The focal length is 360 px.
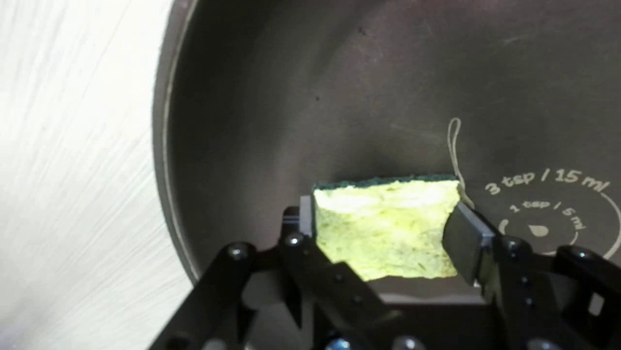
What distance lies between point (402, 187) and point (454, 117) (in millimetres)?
36

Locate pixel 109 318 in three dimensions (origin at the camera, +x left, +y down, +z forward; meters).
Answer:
(0.240, 0.170, 0.425)

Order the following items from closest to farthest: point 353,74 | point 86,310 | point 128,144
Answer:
point 353,74, point 128,144, point 86,310

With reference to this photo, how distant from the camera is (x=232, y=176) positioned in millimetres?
193

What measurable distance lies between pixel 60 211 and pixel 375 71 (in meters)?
0.317

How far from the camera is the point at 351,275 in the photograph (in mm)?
97

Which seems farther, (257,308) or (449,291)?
(449,291)

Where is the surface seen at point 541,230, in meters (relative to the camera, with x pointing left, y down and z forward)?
(-0.104, 0.025, 0.160)

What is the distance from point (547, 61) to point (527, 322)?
0.305ft

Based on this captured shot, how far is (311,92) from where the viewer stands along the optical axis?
0.165 meters

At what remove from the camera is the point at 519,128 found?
0.141 m

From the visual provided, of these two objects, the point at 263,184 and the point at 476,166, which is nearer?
the point at 476,166

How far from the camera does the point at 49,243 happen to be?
0.368 meters

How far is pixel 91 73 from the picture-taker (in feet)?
0.707

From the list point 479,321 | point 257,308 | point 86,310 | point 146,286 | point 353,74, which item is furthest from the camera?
point 86,310

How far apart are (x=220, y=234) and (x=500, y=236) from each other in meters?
0.140

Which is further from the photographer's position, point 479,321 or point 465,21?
point 465,21

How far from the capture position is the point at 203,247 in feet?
0.639

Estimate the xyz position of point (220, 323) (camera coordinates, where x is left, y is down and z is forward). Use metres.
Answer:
(0.022, 0.036, 0.086)

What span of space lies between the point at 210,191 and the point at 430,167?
112mm

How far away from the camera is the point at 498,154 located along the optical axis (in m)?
0.149

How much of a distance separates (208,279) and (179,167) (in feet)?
0.278

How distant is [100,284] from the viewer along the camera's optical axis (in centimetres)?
38.0
